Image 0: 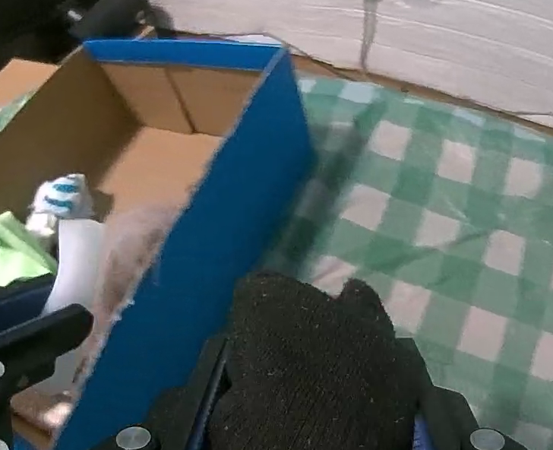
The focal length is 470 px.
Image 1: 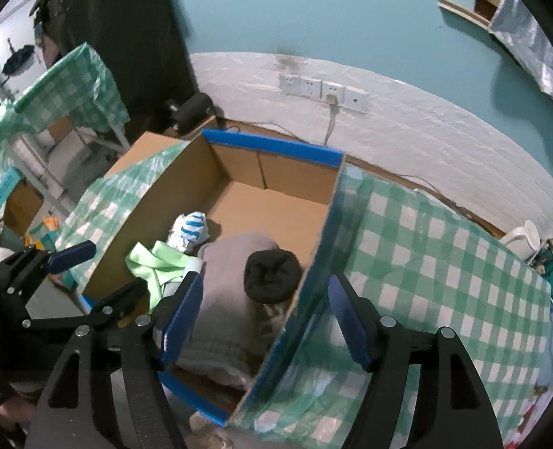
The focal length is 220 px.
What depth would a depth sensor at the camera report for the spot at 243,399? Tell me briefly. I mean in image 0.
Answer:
89 mm or so.
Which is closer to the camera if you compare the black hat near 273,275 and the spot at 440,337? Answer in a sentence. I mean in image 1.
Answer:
The spot at 440,337 is in front.
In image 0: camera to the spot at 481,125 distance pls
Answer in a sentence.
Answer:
I'd say 370 mm.
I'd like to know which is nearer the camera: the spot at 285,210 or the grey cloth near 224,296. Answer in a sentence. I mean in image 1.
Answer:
The grey cloth near 224,296 is nearer the lens.
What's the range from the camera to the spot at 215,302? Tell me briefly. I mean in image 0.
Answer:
301 mm or so.
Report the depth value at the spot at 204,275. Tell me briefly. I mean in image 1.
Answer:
Close to 273 mm.
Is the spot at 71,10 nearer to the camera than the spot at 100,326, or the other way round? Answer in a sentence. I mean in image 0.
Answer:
The closer one is the spot at 100,326.
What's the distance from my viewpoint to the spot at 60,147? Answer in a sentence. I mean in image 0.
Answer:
The depth is 410 mm.
